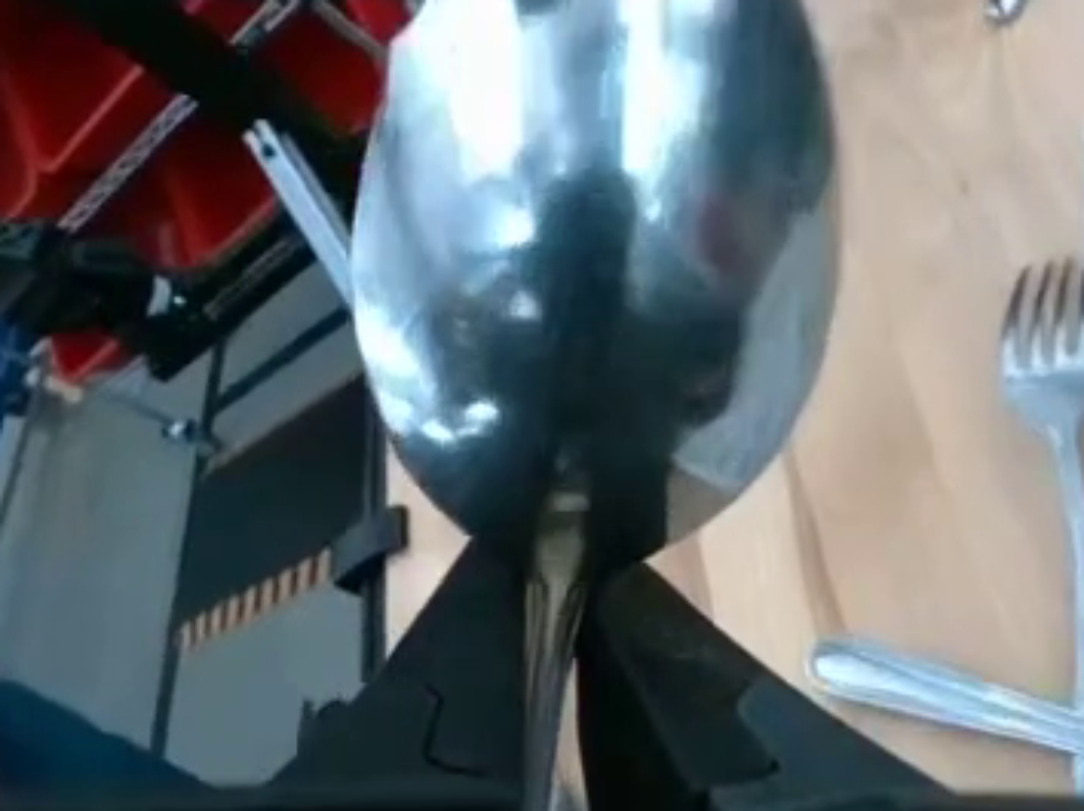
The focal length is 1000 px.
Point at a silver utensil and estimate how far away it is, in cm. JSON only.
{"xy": [598, 246], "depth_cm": 7.4}
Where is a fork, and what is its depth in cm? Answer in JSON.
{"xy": [1051, 313], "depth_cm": 32.3}
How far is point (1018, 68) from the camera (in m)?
0.38
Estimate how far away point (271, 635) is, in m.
2.07
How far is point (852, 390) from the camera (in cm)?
37.0
